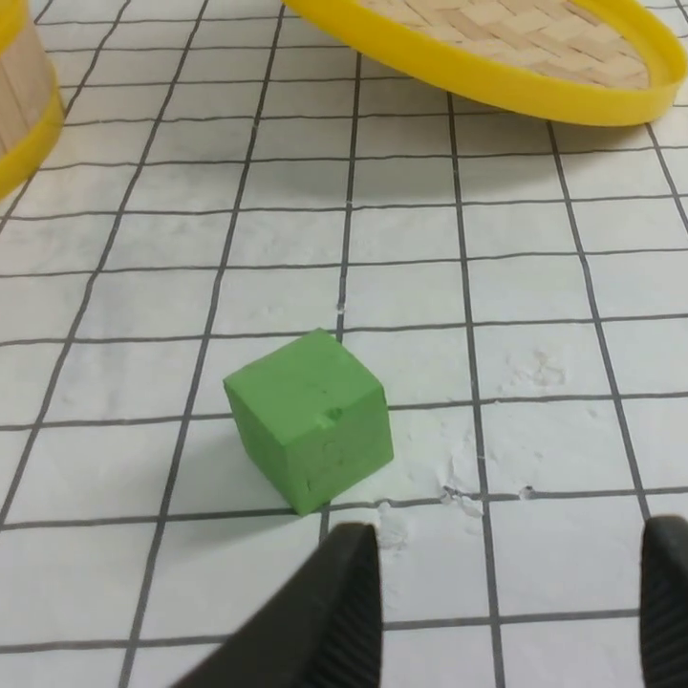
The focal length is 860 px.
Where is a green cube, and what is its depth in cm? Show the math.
Location: (305, 395)
Endpoints: (272, 352), (355, 483)
Size in pixels = sqrt((355 - 272)^2 + (483 - 352)^2) = 155 px
Actual size ≈ 4.6 cm
Distance = focal length * actual size / size in pixels = 860 * 4.6 / 155 = 25.5 cm
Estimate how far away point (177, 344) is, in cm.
31.2
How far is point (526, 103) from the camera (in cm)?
35.5
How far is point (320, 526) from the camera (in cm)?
25.4
